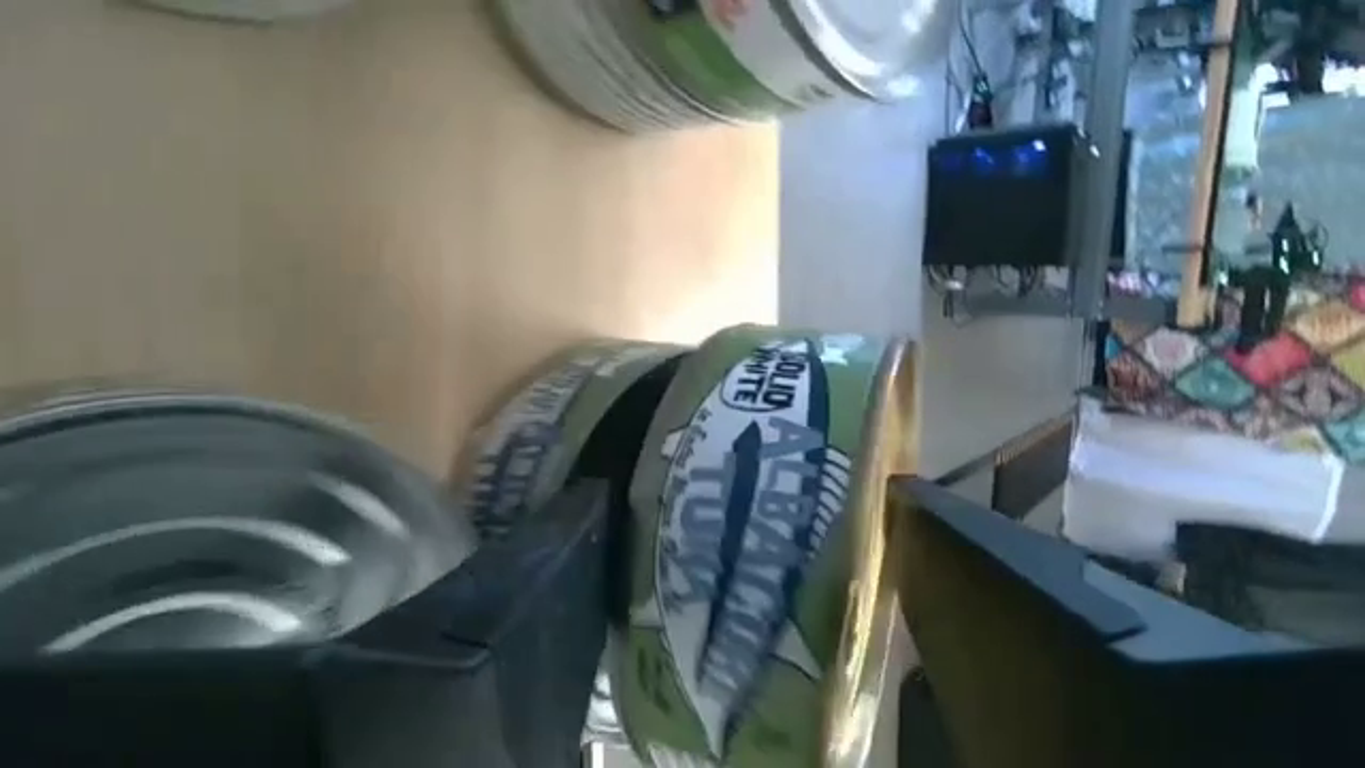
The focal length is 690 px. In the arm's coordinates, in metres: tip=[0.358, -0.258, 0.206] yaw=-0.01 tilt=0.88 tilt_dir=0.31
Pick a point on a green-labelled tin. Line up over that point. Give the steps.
Green-labelled tin: at (747, 557)
Spot straight below the gripper: (518, 443)
Gap right in the picture ≈ -0.018 m (as if seen from straight overhead; perspective puts the point's pixel right of the landing spot)
Gap up in the picture ≈ -0.001 m
Picture right, in the arm's axes = (cos(yaw), sin(yaw)) = (cos(-0.01), sin(-0.01)) = (1.000, -0.010)
Picture up, in the arm's axes = (-sin(yaw), cos(yaw)) = (0.010, 1.000)
Move = gap right × picture right + gap up × picture up = -0.018 × (1.000, -0.010) + (-0.001) × (0.010, 1.000) = (-0.018, -0.001) m
New position = tip + move = (0.358, -0.258) + (-0.018, -0.001) = (0.340, -0.259) m
Distance to move = √((-0.018)² + (-0.001)²) = 0.018 m
Lined up before the move (within 0.02 m)? 0.018 < 0.02, so yes
